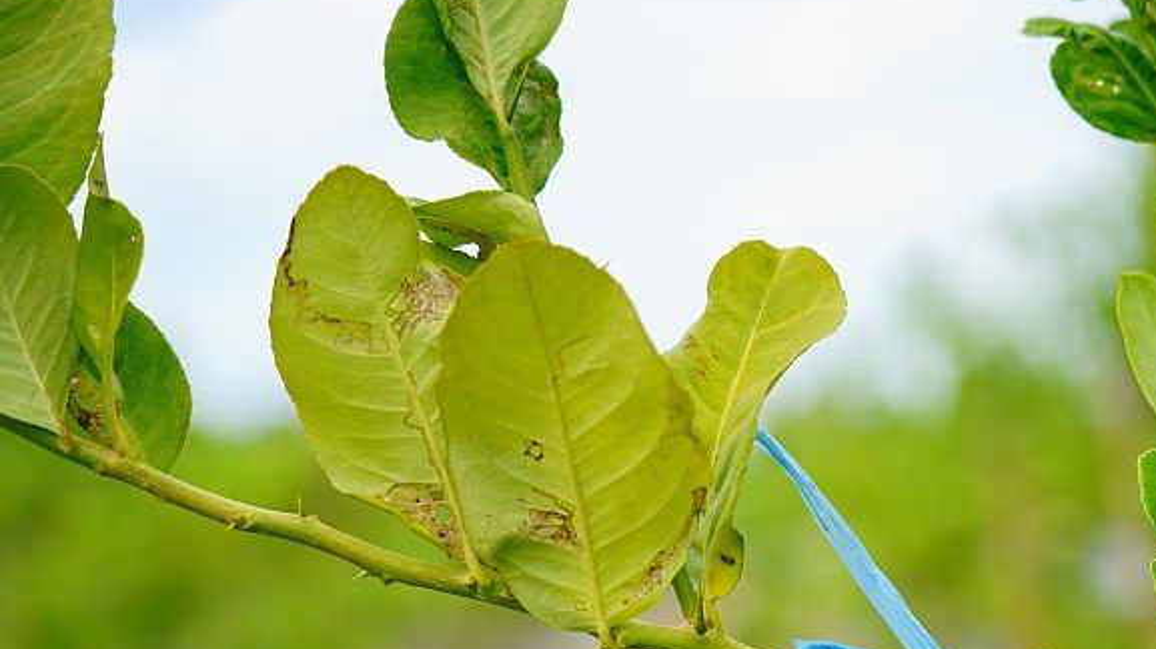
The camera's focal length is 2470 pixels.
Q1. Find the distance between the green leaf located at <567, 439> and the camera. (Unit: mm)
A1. 553 mm

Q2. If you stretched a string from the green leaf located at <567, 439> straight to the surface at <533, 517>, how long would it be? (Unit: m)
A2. 0.023 m

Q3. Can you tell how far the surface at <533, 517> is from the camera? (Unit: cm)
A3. 56.5 cm

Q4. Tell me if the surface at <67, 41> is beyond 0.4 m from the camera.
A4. yes

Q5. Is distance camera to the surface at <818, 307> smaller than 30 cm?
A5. no

